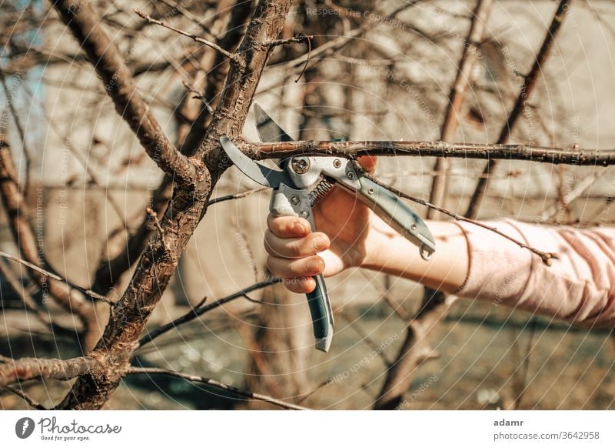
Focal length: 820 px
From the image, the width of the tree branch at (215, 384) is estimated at 0.006 metres.
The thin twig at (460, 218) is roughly 0.004 metres across.
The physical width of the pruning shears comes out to 0.066 metres.
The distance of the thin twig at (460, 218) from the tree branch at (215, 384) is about 0.272 metres.
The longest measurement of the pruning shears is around 0.210 metres.
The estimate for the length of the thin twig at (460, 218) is 0.184 metres.
